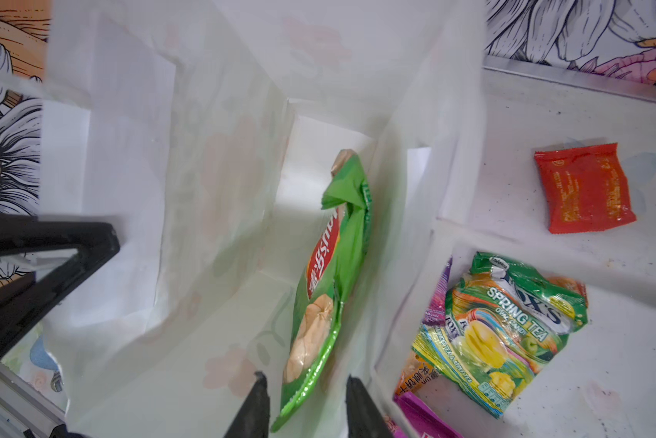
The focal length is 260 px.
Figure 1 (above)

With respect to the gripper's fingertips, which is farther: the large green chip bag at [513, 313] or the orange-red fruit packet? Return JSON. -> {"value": "orange-red fruit packet"}
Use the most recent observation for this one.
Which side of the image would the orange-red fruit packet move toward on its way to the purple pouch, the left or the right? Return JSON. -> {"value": "left"}
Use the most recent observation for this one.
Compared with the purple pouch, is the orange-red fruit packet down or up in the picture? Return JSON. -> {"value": "up"}
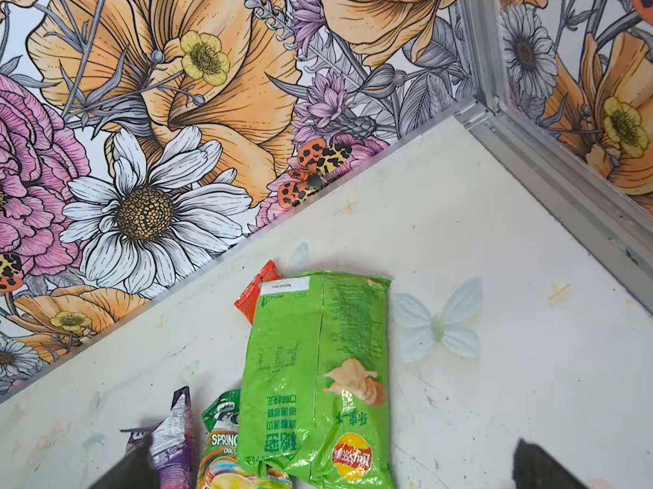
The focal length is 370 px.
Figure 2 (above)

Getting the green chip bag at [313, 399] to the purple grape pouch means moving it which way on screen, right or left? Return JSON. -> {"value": "left"}
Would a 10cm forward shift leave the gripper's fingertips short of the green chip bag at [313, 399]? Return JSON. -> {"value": true}
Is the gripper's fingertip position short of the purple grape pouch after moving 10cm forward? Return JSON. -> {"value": true}
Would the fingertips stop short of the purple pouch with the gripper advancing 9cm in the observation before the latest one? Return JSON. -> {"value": true}
